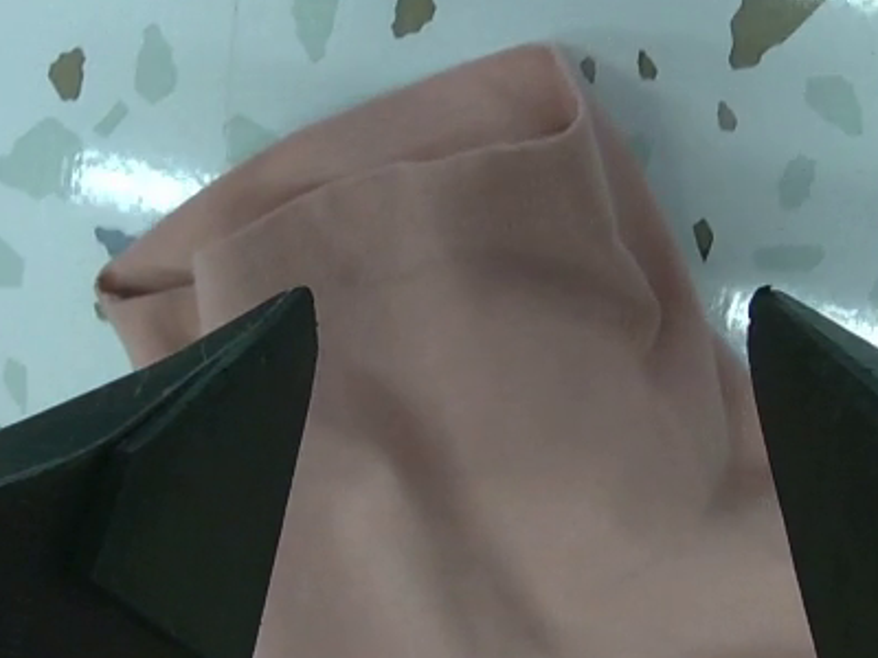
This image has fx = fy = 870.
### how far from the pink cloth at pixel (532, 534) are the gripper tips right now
~8.9 cm

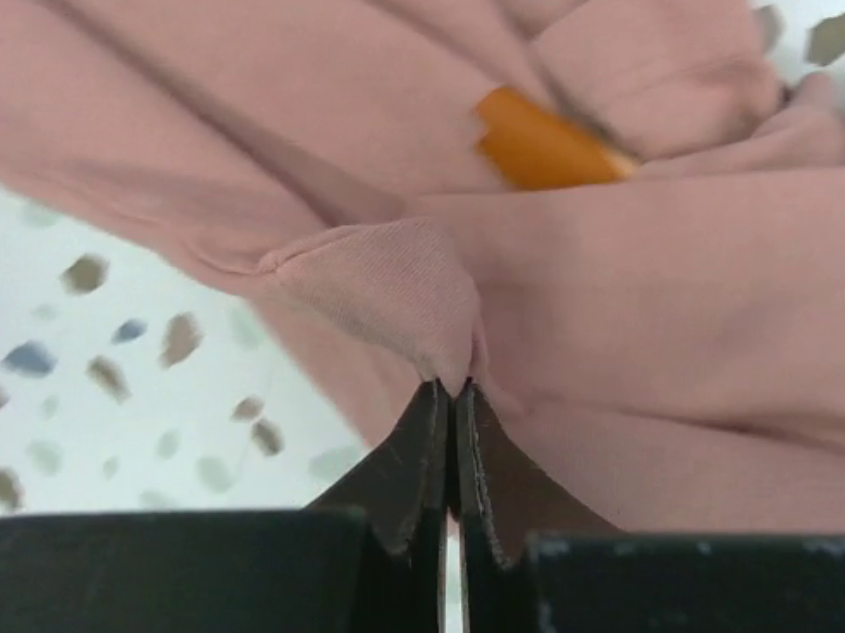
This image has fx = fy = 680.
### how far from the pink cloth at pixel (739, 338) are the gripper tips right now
~9.0 cm

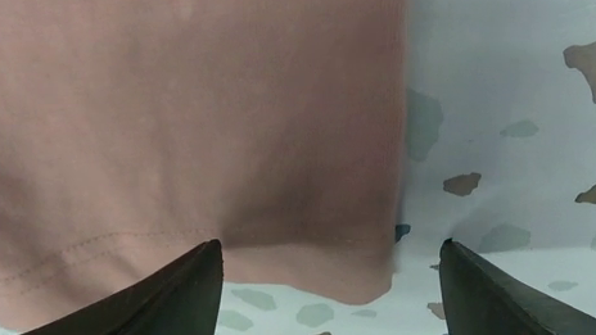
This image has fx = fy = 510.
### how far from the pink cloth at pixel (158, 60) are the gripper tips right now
~7.1 cm

